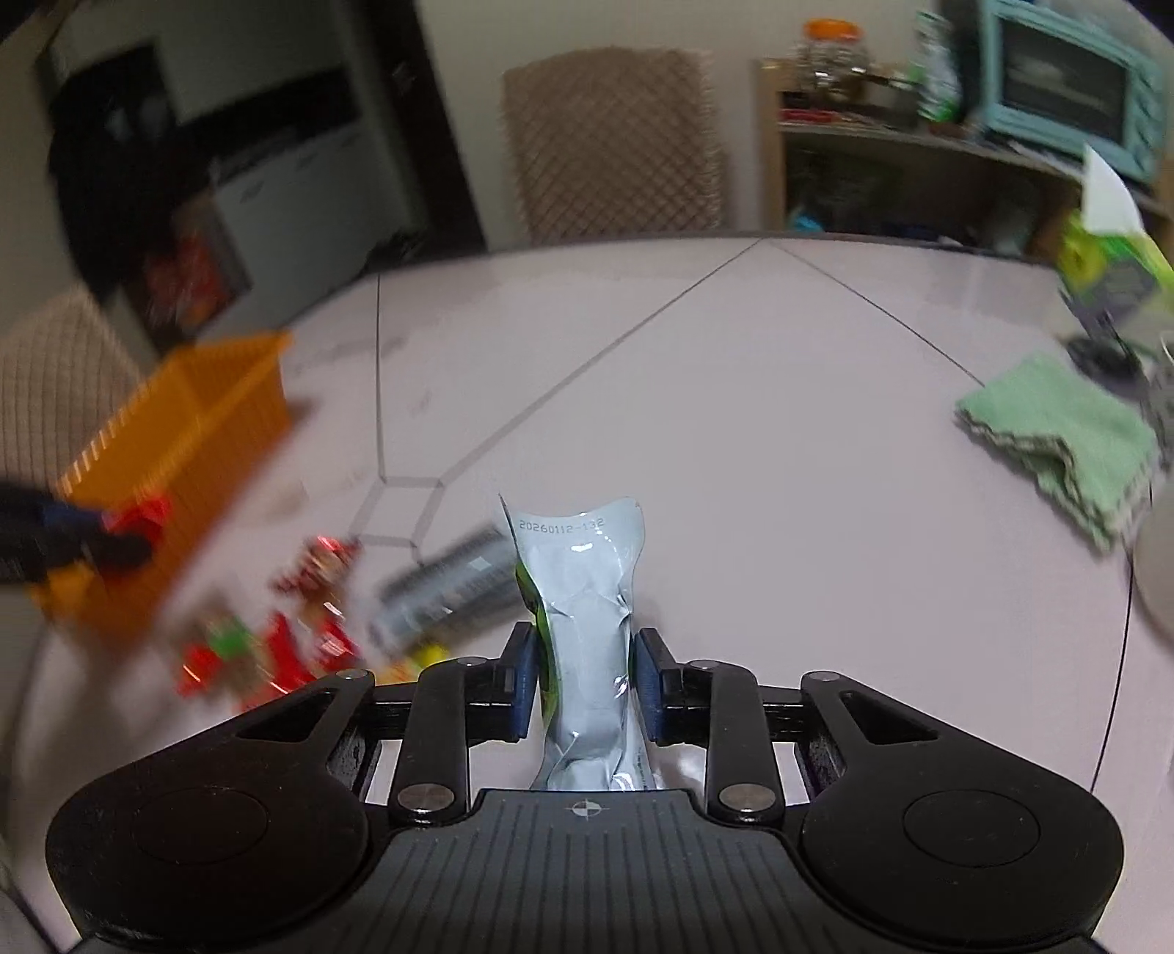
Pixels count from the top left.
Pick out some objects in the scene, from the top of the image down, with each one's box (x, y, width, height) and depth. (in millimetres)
woven chair: [503, 48, 219, 196], 909 mm
wooden shelf: [757, 59, 417, 203], 901 mm
orange box: [34, 333, 257, 314], 428 mm
red candy wrapper: [103, 495, 69, 52], 196 mm
gray cylindrical object: [370, 526, 155, 130], 223 mm
red candy wrapper: [271, 536, 91, 63], 252 mm
red candy wrapper: [244, 612, 70, 97], 204 mm
red candy wrapper: [315, 620, 48, 53], 216 mm
red candy wrapper: [176, 644, 49, 52], 217 mm

